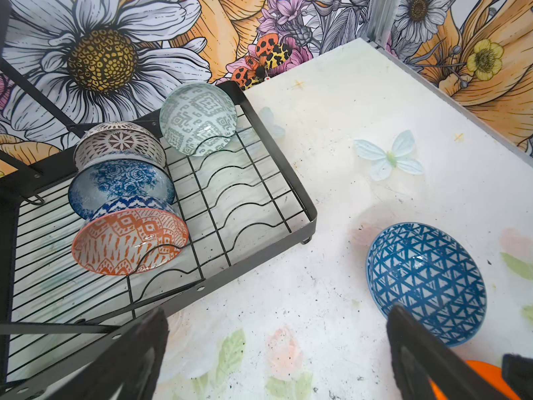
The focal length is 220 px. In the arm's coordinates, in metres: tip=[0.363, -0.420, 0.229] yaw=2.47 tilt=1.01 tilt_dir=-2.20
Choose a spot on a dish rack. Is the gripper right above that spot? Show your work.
Dish rack: at (47, 313)
Spot straight below the gripper: (289, 332)
Error right in the image ≈ -0.321 m
Error up in the image ≈ 0.025 m
Image right, in the arm's axes = (cos(yaw), sin(yaw)) = (cos(2.47), sin(2.47)) = (-0.783, 0.622)
Image up, in the arm's axes = (-sin(yaw), cos(yaw)) = (-0.622, -0.783)
Move = error right × image right + error up × image up = -0.321 × (-0.783, 0.622) + 0.025 × (-0.622, -0.783) = (0.236, -0.219) m
New position = tip + move = (0.363, -0.420) + (0.236, -0.219) = (0.599, -0.639) m
Distance to move = √(0.236² + (-0.219)²) = 0.322 m
Lined up (within 0.02 m)? 0.322 ≥ 0.02, so no
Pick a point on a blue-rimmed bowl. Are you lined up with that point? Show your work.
Blue-rimmed bowl: at (111, 179)
Spot straight below the gripper: (289, 332)
Error right in the image ≈ -0.246 m
Error up in the image ≈ 0.179 m
Image right, in the arm's axes = (cos(yaw), sin(yaw)) = (cos(2.47), sin(2.47)) = (-0.783, 0.622)
Image up, in the arm's axes = (-sin(yaw), cos(yaw)) = (-0.622, -0.783)
Move = error right × image right + error up × image up = -0.246 × (-0.783, 0.622) + 0.179 × (-0.622, -0.783) = (0.081, -0.293) m
New position = tip + move = (0.363, -0.420) + (0.081, -0.293) = (0.444, -0.713) m
Distance to move = √(0.081² + (-0.293)²) = 0.304 m
Lined up (within 0.02 m)? 0.304 ≥ 0.02, so no
